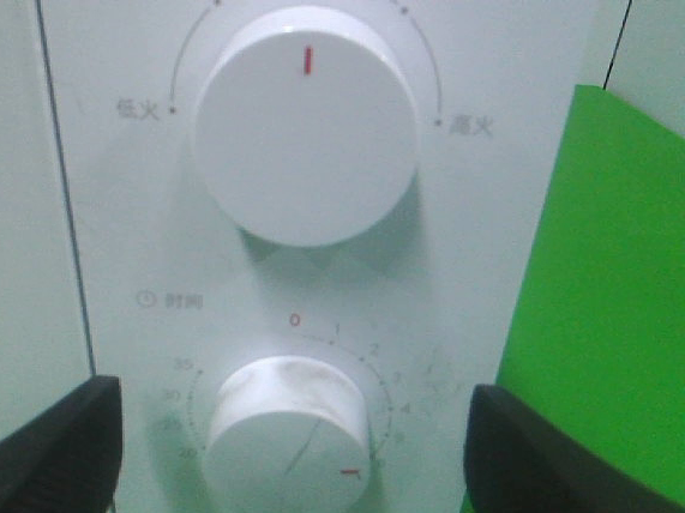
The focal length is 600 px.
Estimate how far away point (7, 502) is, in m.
0.07
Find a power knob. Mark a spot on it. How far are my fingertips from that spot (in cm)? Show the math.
Where the fingertips would meet: at (302, 421), depth ≈ 12.0 cm
Power knob: at (304, 126), depth ≈ 9.2 cm
Ahead = object depth − fingertip depth = 9.2 − 12.0 = -2.8 cm
Right of the fingertips ≈ 0.0 cm
Down from the fingertips ≈ -5.3 cm
Straight-line distance = √(ahead² + right² + down²) = √((-2.8)² + 0.0² + (-5.3)²) = 6.0 cm
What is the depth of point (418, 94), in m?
0.11
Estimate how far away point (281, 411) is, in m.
0.12
